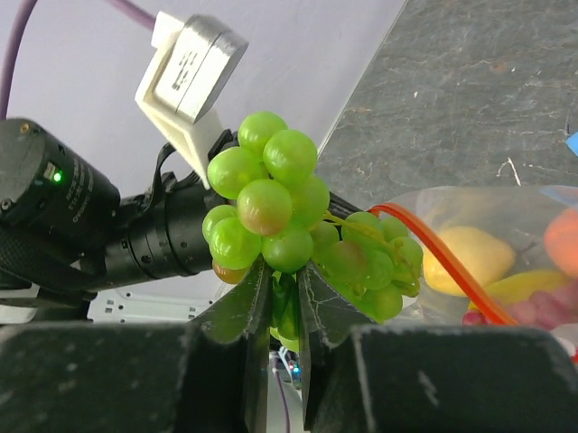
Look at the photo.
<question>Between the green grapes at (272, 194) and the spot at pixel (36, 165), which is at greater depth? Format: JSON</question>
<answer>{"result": "spot at pixel (36, 165)"}</answer>
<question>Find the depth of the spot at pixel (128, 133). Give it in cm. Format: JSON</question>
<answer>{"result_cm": 62.7}</answer>
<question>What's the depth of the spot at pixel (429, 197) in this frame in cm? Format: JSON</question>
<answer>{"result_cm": 48.5}</answer>
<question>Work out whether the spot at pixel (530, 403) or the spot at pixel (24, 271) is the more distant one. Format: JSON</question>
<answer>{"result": "spot at pixel (24, 271)"}</answer>
